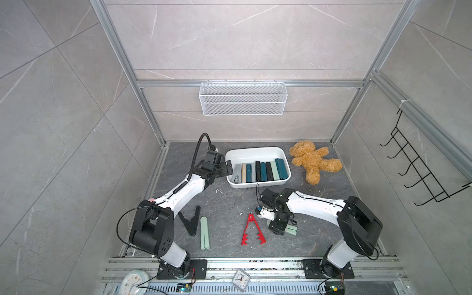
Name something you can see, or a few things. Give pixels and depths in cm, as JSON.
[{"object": "beige wooden pliers", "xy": [244, 165], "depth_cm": 105.9}, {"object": "grey closed pliers", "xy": [253, 167], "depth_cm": 105.0}, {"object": "teal open pliers", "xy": [262, 165], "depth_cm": 106.7}, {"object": "teal closed pliers", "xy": [248, 177], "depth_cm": 100.8}, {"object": "red open pliers", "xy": [251, 218], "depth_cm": 87.3}, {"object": "base mounting rail", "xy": [250, 276], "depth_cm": 74.2}]
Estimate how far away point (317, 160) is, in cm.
102.0
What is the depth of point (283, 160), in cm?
106.4
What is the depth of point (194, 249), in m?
0.807
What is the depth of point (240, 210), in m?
0.921
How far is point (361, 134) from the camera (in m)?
1.018
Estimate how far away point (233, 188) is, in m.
0.991
